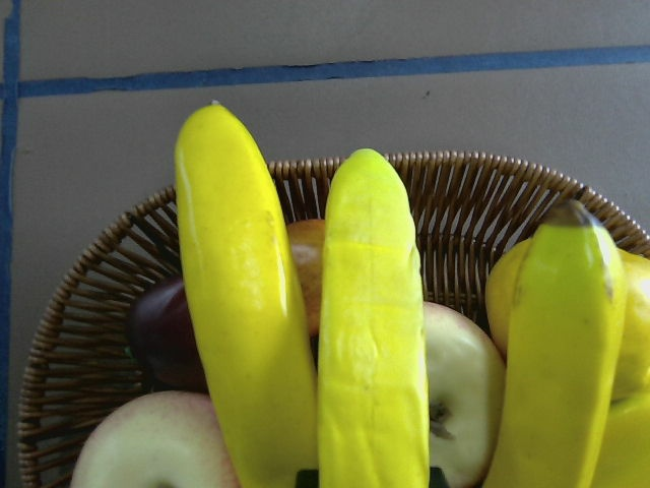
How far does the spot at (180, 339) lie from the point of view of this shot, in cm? Roughly 19.6 cm
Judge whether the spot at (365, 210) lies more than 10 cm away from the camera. Yes
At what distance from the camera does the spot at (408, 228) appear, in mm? Roughly 132 mm
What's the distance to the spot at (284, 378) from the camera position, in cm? Roughly 15.1 cm
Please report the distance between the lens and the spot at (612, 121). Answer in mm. Roughly 266 mm
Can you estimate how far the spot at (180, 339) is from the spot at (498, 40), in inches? Roughly 9.4 in
